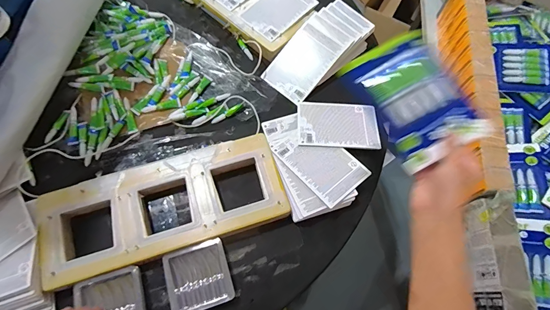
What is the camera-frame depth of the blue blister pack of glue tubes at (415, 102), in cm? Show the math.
Opposite edges: (367, 51), (441, 158)
Real size across the view ~ 17.1 cm
Size in pixels = sqrt((441 - 367)**2 + (158 - 51)**2) = 130 px
Focal length ~ 320 px
Distance from the camera = focal length * real size / size in pixels = 320 * 17.1 / 130 = 42.1 cm
